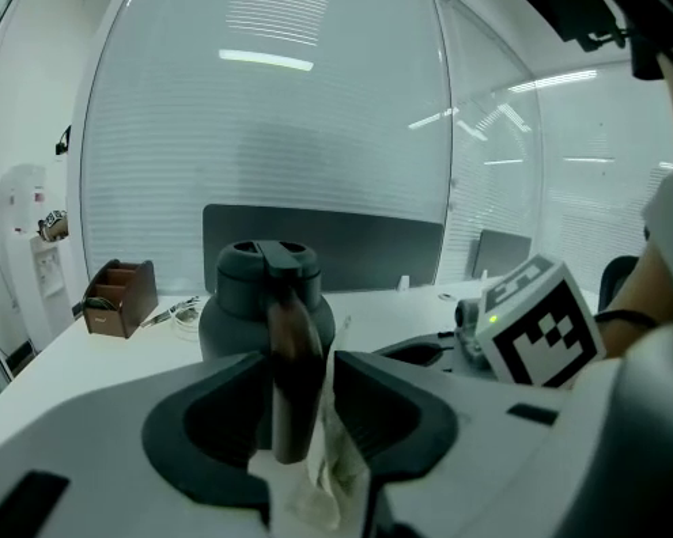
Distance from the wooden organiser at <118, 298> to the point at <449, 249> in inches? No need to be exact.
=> 42 inches.
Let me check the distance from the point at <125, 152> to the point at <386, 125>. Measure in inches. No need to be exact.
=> 31 inches.
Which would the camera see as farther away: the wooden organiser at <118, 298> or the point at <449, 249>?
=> The point at <449, 249>.
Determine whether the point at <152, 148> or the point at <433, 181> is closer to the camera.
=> The point at <152, 148>.
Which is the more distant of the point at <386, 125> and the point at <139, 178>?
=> The point at <386, 125>.
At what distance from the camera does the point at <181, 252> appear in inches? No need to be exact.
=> 18 inches.
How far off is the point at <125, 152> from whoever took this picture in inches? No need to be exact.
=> 12 inches.
